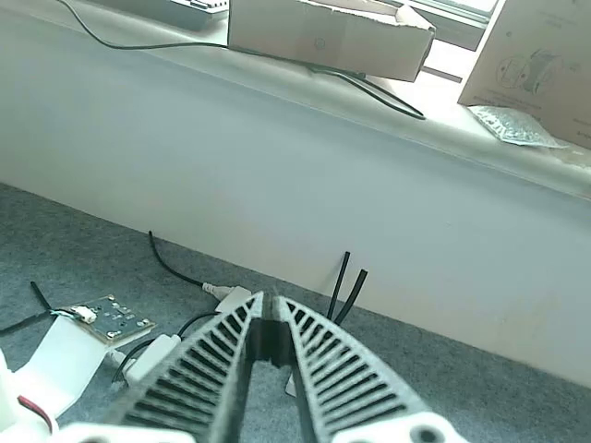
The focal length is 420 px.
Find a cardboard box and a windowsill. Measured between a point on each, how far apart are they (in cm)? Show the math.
Cardboard box: at (370, 37), depth ≈ 37.9 cm
Windowsill: at (450, 131), depth ≈ 37.0 cm
Difference in the image plane ≈ 11.1 cm
Depth difference = 37.9 - 37.0 = 0.9 cm
Straight-line distance = √(difference in the image plane² + depth difference²) = √(11.1² + 0.9²) = 11.1 cm
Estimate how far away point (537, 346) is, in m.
0.506
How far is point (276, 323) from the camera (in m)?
0.115
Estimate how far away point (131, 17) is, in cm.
38.3
